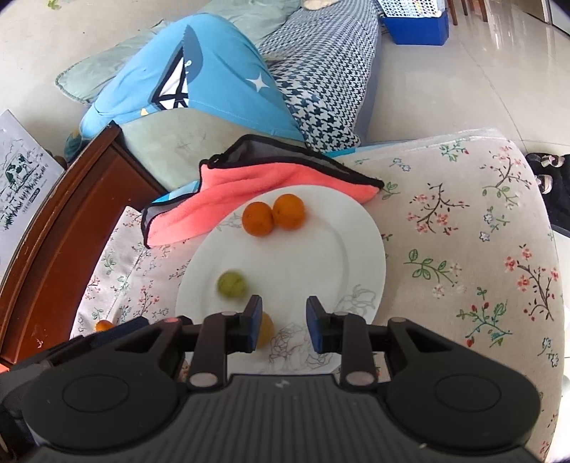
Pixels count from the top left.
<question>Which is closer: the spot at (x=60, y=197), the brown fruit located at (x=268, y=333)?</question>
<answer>the brown fruit located at (x=268, y=333)</answer>
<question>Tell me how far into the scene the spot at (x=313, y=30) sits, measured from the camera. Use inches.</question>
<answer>~25.1 inches</answer>
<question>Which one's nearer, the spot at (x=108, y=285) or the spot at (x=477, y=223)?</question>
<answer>the spot at (x=477, y=223)</answer>
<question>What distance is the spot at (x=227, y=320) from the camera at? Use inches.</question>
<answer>~3.7 inches</answer>
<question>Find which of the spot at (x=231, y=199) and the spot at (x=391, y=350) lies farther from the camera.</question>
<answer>the spot at (x=231, y=199)</answer>
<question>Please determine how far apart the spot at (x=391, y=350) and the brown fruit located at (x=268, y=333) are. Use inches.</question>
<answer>~4.8 inches</answer>
